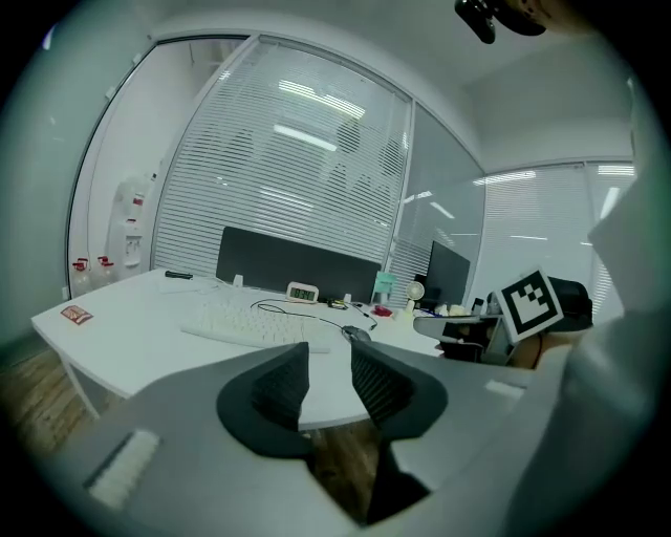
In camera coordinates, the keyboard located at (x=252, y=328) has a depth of 34.2 cm.
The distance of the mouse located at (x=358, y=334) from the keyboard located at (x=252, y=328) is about 30.0 cm.
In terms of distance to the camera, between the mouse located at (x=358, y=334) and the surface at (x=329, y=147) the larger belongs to the surface at (x=329, y=147).
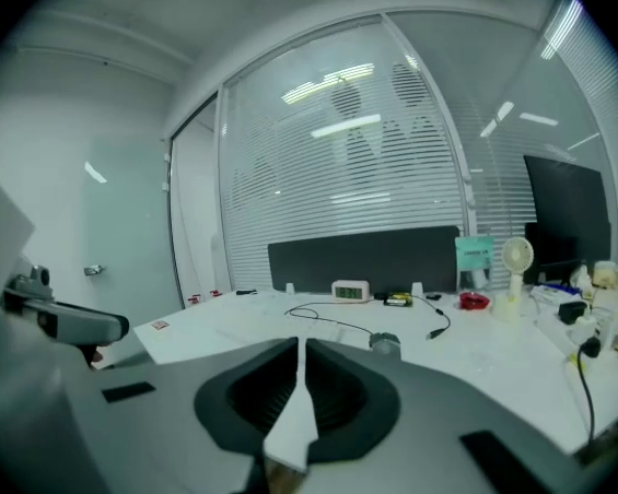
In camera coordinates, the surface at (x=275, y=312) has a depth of 56.9 cm.
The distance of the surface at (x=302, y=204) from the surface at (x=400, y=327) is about 63.4 cm.
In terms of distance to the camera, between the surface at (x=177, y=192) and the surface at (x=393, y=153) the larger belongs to the surface at (x=177, y=192).
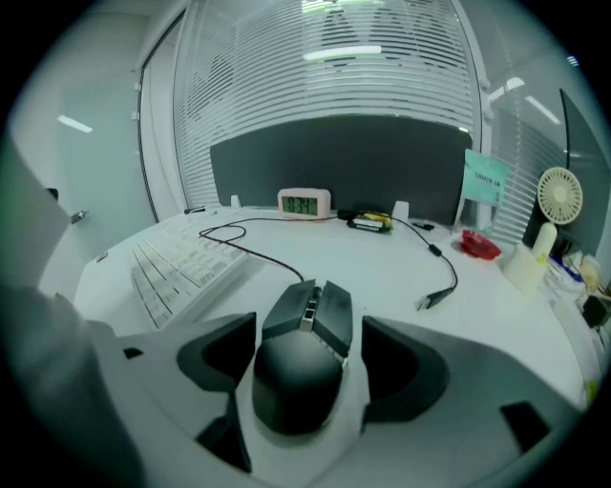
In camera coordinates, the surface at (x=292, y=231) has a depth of 30.9 cm.
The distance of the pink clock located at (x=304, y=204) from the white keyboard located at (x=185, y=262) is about 27.6 cm.
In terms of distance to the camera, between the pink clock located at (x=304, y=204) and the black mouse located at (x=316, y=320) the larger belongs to the pink clock.
